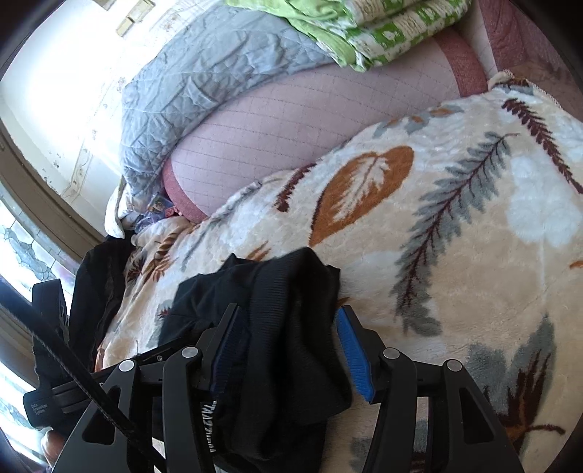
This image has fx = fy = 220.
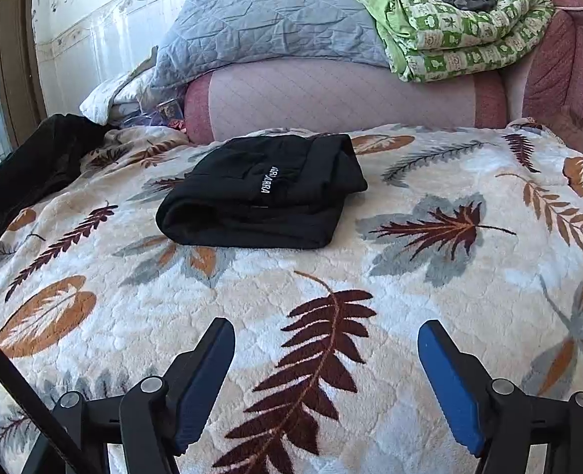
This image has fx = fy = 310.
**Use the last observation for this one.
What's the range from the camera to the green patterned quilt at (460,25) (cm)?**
~41.6 cm

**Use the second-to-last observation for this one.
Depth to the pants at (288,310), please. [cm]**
~13.4 cm

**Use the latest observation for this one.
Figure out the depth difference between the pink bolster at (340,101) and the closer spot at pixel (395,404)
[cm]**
~48.0 cm

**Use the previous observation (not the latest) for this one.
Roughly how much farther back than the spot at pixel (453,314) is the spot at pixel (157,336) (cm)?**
~19.1 cm

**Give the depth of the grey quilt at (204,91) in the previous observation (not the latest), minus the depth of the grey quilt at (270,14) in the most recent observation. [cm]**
-24.6 cm

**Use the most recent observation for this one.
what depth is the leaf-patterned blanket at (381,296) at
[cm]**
~21.1 cm

